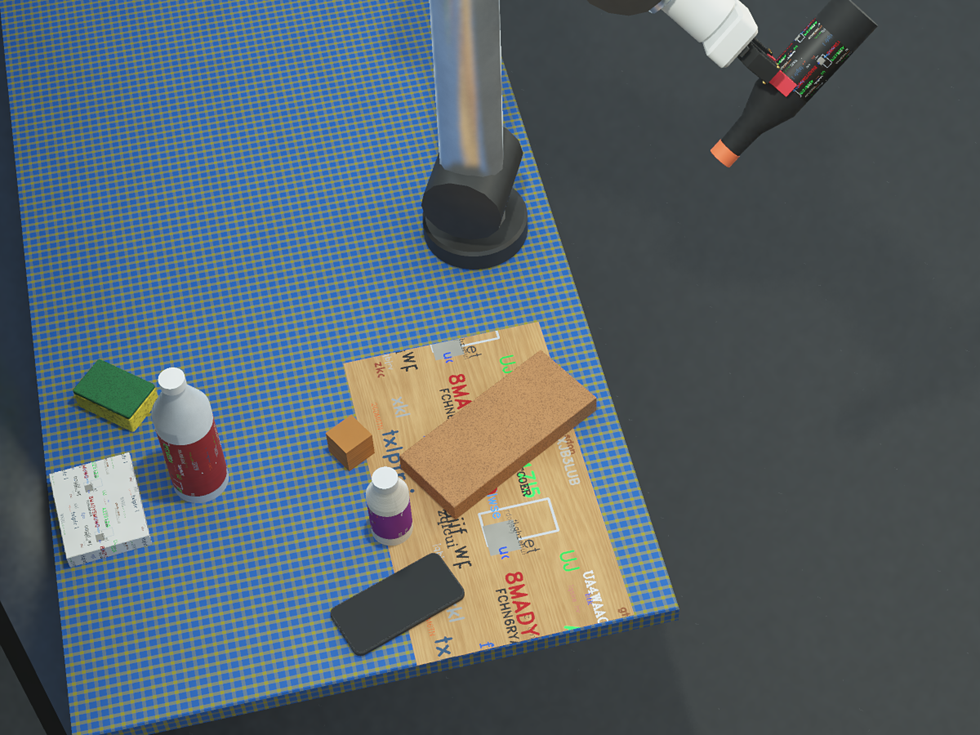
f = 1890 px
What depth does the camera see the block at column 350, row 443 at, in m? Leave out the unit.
2.29
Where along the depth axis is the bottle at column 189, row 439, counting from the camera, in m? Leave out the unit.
2.19
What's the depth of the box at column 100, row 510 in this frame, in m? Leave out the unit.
2.27
